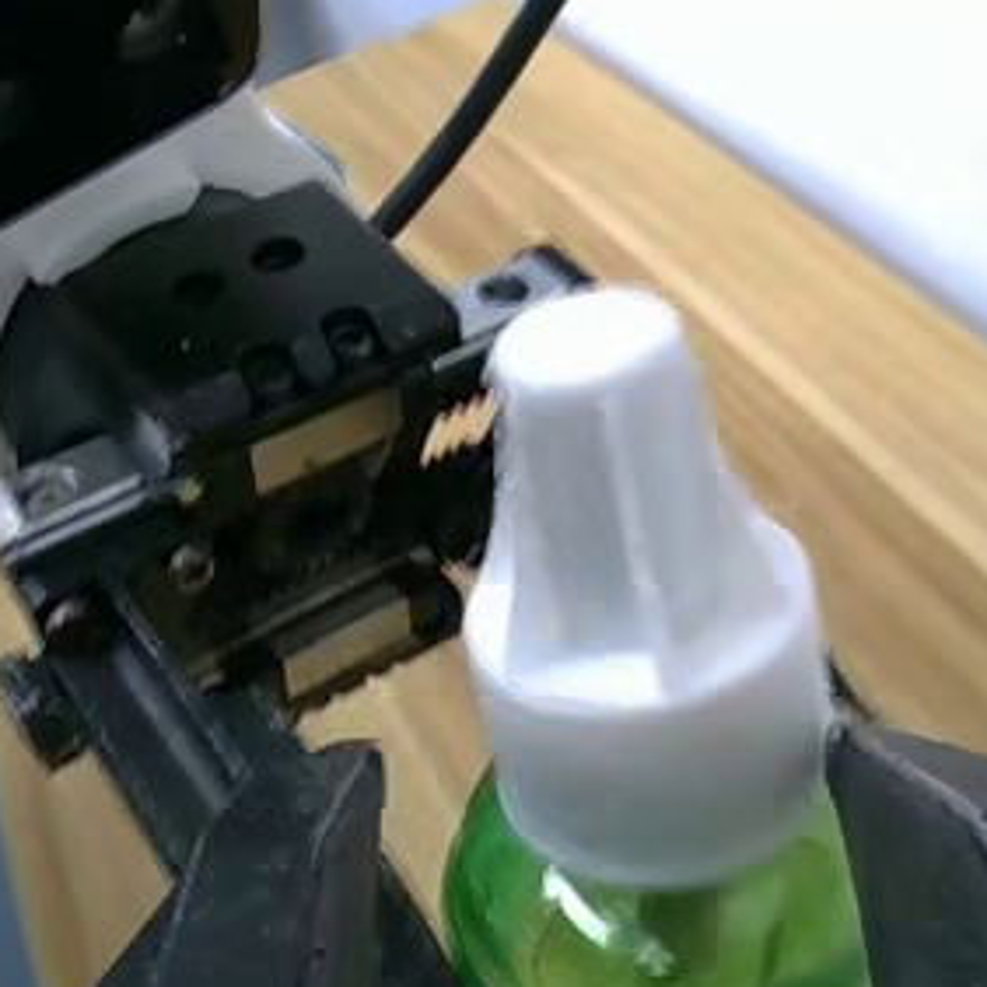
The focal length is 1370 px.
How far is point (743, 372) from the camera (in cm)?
38.5
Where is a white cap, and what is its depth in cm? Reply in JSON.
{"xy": [645, 614], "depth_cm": 8.8}
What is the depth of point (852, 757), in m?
0.094
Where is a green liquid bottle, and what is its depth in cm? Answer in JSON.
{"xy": [652, 911], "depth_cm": 10.2}
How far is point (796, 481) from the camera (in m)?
0.351
